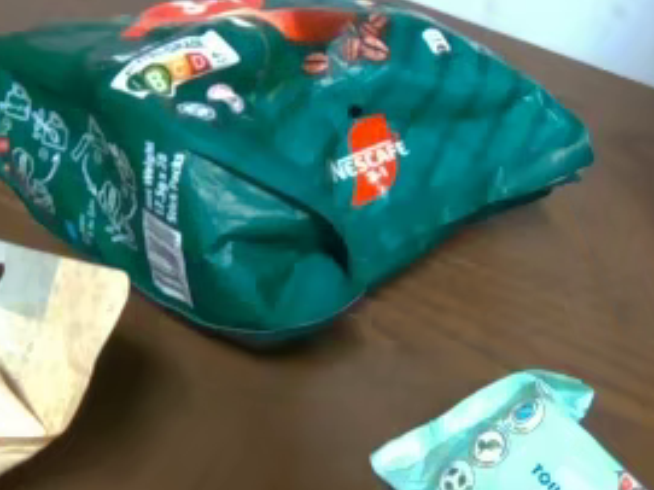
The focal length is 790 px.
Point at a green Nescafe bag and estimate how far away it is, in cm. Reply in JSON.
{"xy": [252, 141], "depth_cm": 27.6}
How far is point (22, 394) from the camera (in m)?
0.21
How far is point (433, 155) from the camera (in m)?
0.34
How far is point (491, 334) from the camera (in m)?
0.35
